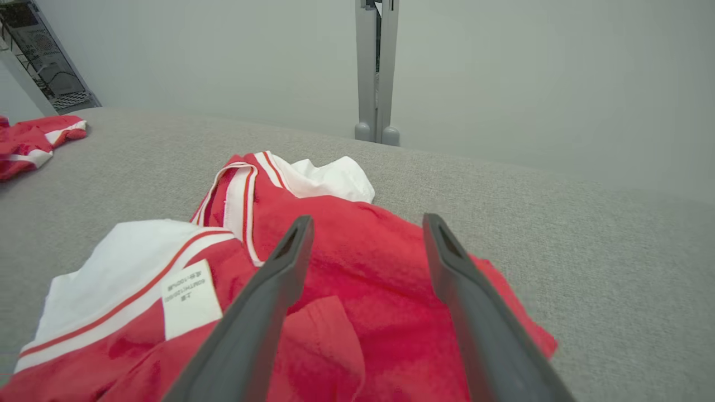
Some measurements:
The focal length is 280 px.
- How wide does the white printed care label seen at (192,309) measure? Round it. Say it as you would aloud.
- three centimetres
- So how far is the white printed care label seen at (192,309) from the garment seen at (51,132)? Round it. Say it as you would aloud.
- forty-five centimetres
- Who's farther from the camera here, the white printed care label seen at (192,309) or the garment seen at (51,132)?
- the garment
